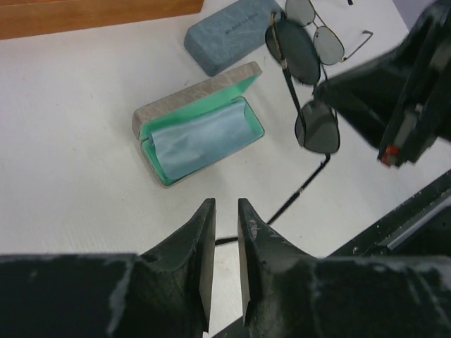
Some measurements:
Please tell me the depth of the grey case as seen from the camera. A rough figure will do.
15 inches

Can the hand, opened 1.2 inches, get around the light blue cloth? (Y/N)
N

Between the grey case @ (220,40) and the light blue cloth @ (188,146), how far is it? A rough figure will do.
6 inches

